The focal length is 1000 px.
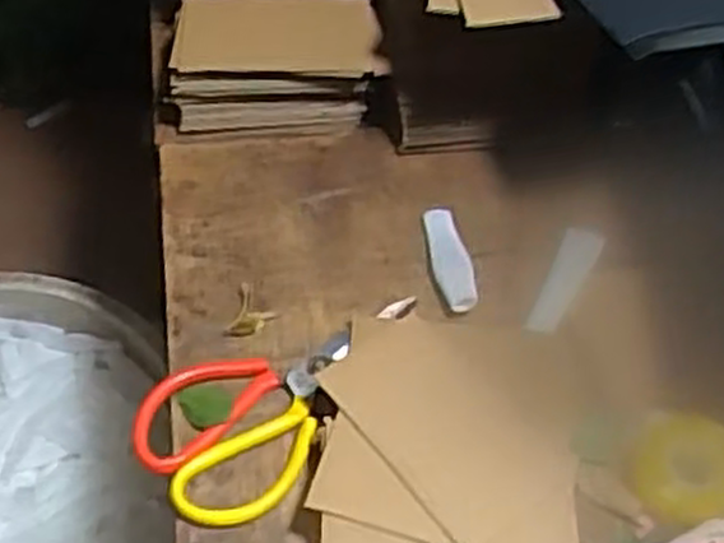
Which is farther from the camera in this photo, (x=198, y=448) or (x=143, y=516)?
(x=143, y=516)

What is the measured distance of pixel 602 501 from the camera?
605 mm

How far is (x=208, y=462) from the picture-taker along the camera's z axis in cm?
60.8

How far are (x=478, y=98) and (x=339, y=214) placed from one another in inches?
5.12

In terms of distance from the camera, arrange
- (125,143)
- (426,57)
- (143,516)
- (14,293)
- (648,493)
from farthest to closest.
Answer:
(125,143)
(14,293)
(143,516)
(426,57)
(648,493)

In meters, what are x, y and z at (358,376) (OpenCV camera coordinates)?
(-0.002, 0.064, 0.608)

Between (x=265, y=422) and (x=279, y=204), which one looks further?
(x=279, y=204)

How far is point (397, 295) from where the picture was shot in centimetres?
68.8

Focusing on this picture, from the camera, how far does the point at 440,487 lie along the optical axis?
0.567 m

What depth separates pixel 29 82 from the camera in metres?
1.832

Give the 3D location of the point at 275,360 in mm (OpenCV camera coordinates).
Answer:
(-56, 58, 652)

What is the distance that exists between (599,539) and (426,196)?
0.894 ft

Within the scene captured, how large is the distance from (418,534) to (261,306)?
206mm

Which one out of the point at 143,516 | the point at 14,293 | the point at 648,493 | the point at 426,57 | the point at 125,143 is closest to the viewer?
the point at 648,493

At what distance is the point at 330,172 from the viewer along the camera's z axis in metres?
0.741

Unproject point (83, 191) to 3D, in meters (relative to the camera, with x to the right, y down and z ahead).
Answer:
(-0.493, -0.141, 1.750)

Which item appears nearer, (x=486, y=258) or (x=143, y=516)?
(x=486, y=258)

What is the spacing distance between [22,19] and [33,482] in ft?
3.154

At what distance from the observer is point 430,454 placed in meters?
0.581

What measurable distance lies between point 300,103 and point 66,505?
1.869ft

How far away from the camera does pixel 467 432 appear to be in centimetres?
59.9

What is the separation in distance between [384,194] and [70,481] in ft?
1.865

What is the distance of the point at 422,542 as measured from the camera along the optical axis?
0.545m
